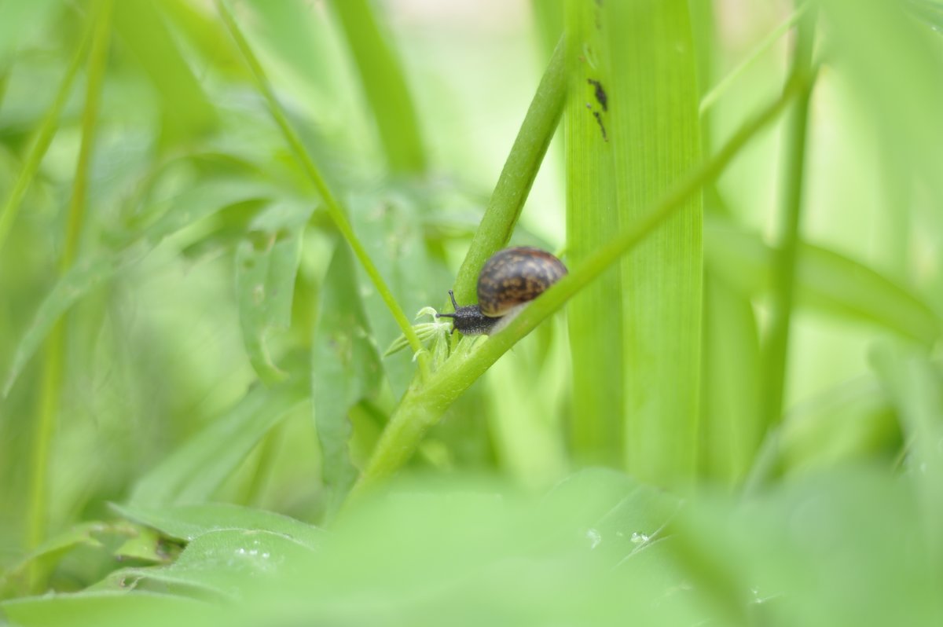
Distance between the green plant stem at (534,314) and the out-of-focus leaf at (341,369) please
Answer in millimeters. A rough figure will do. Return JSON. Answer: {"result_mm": 57}
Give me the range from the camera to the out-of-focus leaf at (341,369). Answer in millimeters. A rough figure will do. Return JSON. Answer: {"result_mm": 221}
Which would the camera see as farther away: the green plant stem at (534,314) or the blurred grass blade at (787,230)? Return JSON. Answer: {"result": "blurred grass blade"}
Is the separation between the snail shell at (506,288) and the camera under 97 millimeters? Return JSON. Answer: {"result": false}
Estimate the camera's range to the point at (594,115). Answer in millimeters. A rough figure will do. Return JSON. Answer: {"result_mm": 199}
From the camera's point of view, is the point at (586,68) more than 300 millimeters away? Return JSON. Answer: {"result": false}
